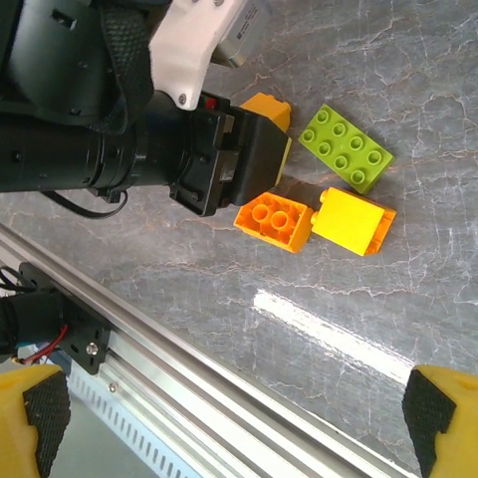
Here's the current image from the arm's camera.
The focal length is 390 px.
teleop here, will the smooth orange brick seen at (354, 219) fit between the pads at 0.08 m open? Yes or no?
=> Yes
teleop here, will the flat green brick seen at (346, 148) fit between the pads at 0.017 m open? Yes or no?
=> No
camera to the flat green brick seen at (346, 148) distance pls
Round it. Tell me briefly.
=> The flat green brick seen at (346, 148) sits about 0.27 m away.
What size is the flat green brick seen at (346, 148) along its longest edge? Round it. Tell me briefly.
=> It measures roughly 0.06 m.
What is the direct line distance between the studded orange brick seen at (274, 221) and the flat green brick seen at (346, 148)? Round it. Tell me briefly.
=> It comes to 0.07 m.
